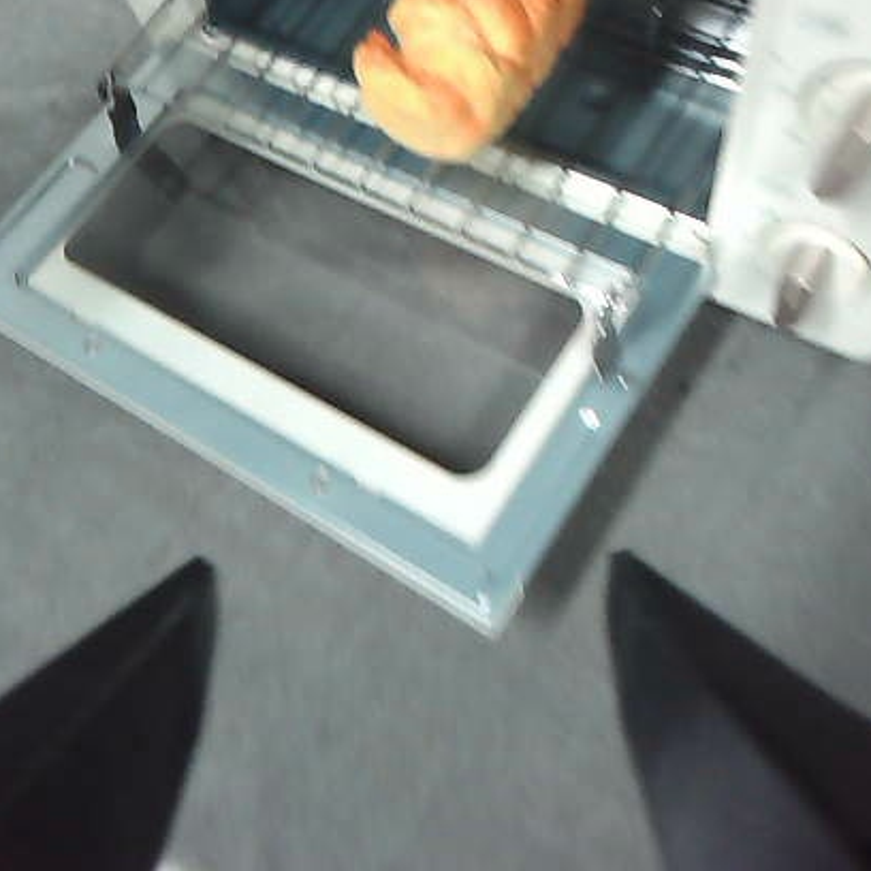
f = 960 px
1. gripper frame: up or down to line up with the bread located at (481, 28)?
up
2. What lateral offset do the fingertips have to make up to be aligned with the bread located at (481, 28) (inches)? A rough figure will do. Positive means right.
1
